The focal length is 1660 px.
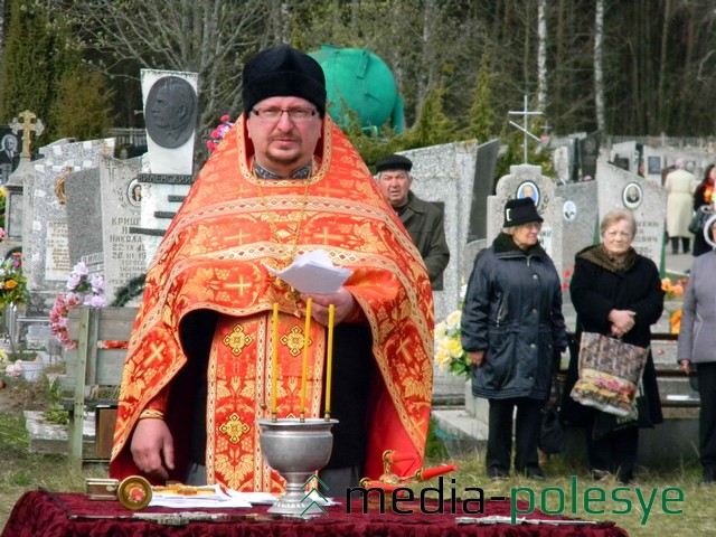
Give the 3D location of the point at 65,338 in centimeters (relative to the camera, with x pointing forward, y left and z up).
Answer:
(1132, 200, -48)

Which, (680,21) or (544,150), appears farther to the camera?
(680,21)

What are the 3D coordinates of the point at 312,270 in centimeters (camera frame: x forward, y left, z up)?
(400, 11, 0)

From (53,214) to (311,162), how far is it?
14.3m

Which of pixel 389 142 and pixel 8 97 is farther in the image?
pixel 8 97

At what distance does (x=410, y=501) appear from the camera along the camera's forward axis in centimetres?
396

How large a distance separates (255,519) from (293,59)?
5.72 feet

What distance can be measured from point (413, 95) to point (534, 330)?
28234mm

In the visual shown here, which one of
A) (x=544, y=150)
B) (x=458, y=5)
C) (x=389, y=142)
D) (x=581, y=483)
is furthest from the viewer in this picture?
(x=458, y=5)

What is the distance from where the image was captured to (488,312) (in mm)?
9406

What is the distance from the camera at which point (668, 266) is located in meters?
29.2

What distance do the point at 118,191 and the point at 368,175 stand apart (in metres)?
10.4

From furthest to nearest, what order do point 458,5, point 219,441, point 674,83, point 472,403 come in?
1. point 674,83
2. point 458,5
3. point 472,403
4. point 219,441

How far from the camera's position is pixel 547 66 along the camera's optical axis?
49719 mm

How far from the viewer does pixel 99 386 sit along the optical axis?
9.59 metres

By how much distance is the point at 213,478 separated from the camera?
4.71m

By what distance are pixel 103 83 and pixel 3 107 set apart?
3085 mm

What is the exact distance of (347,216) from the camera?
16.1ft

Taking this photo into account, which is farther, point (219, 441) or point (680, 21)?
point (680, 21)

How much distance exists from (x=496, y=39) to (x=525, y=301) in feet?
131

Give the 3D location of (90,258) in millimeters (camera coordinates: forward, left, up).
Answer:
(16578, 2677, 95)

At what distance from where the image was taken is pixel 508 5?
49125 millimetres

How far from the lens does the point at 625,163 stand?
38.8m
